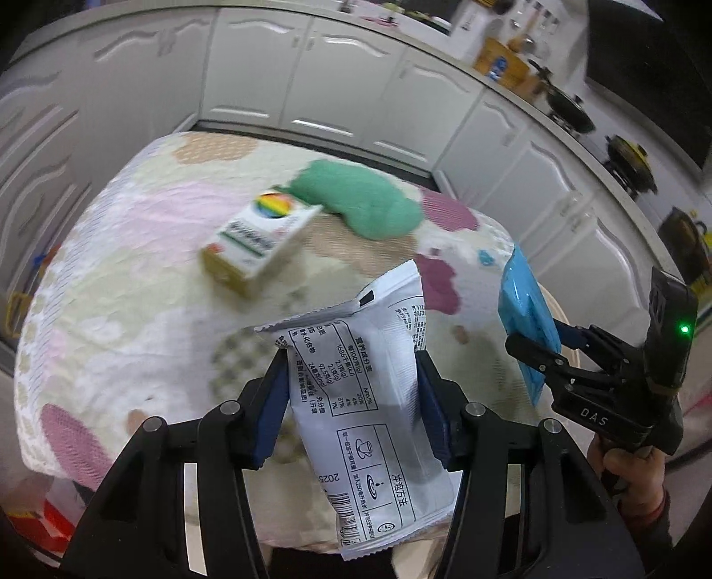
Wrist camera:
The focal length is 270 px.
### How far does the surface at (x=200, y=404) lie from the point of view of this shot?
Somewhere near 14.7 cm.

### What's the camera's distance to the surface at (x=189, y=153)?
26.8 cm.

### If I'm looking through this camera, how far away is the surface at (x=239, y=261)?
Somewhere near 18.4 cm.

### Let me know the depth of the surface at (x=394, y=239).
The camera is 29.5 cm from the surface at (x=394, y=239).

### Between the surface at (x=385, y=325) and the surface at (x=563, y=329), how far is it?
Just about 20.4 cm.

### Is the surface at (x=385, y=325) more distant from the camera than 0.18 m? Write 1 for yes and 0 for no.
0

